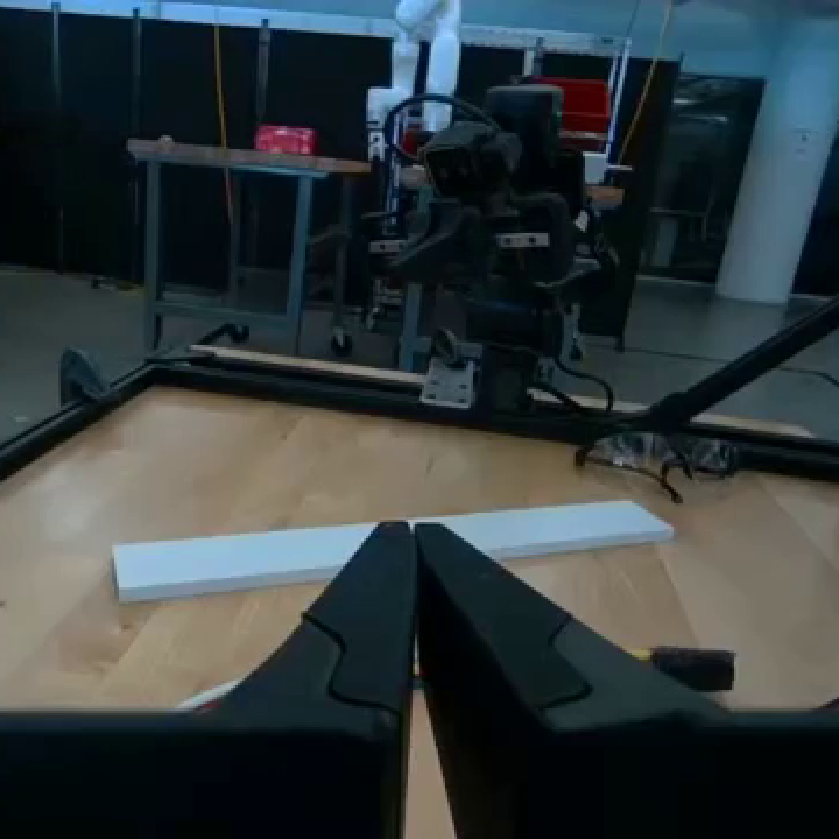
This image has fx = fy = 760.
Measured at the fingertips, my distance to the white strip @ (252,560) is 35.9 centimeters.
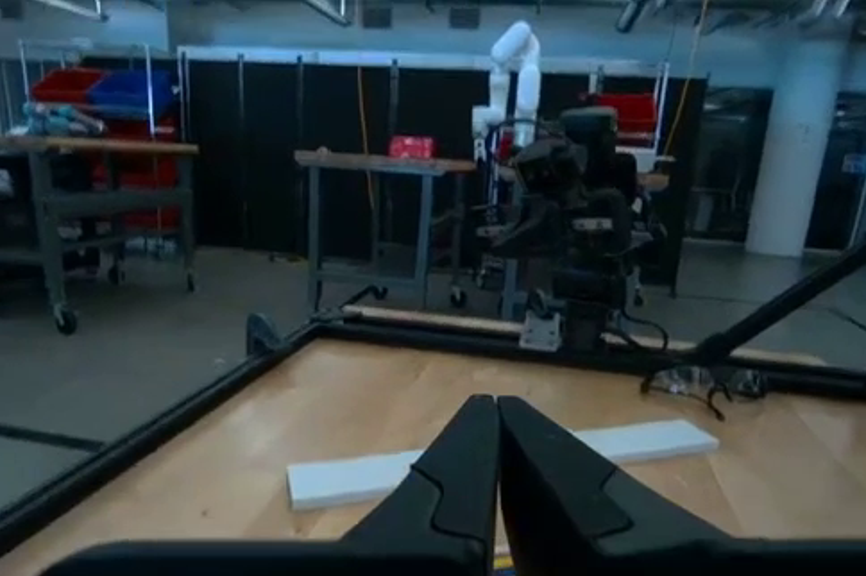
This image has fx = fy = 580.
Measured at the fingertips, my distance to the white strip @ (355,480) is 36.1 centimeters.
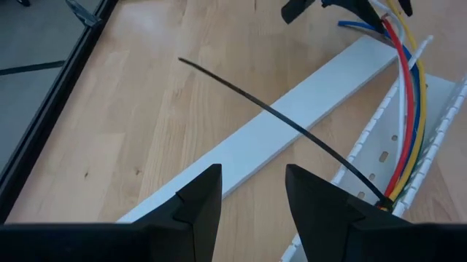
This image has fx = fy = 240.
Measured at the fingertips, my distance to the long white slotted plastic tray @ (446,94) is 26.5 centimeters.
